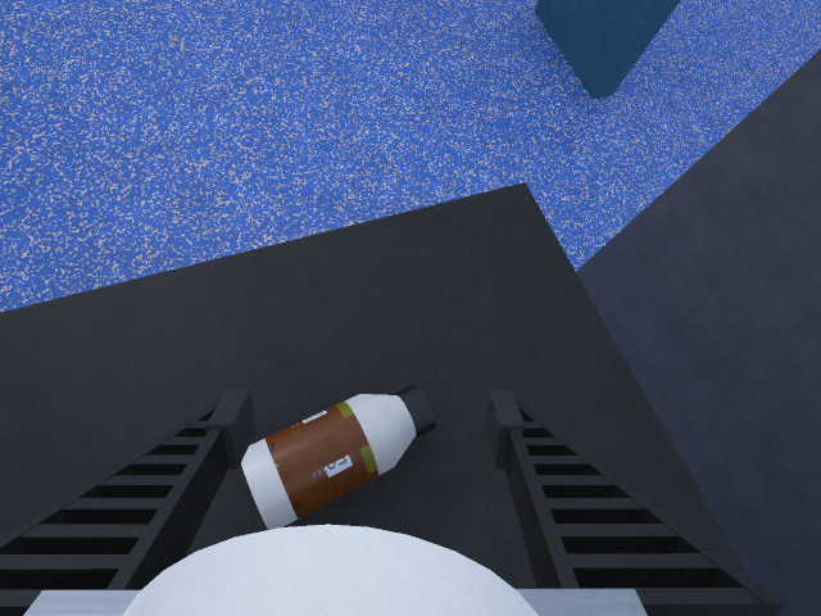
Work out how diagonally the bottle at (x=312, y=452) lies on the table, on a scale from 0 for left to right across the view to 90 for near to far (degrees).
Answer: 28 degrees
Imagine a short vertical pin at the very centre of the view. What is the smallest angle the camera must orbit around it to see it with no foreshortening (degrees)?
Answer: 65 degrees
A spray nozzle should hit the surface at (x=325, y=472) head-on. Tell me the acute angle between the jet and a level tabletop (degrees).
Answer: 66 degrees
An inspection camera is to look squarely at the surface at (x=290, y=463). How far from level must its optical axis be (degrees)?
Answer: 84 degrees
